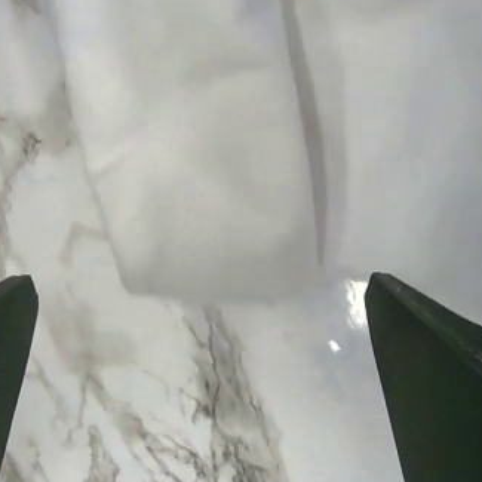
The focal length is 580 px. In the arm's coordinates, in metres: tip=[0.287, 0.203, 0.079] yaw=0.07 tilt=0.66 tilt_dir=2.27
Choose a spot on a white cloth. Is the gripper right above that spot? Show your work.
White cloth: pixel (481, 15)
Where the gripper would land: (267, 224)
Error right in the picture ≈ 0.057 m
Error up in the picture ≈ 0.064 m
Picture right, in the arm's axes = (cos(yaw), sin(yaw)) = (cos(0.07), sin(0.07)) = (0.998, 0.070)
Picture up, in the arm's axes = (-sin(yaw), cos(yaw)) = (-0.070, 0.998)
Move = error right × picture right + error up × picture up = 0.057 × (0.998, 0.070) + 0.064 × (-0.070, 0.998) = (0.052, 0.068) m
Goal = tip + move = (0.287, 0.203) + (0.052, 0.068) = (0.339, 0.271) m
Length of the move = √(0.052² + 0.068²) = 0.086 m
Lined up (within 0.02 m)? 0.086 ≥ 0.02, so no
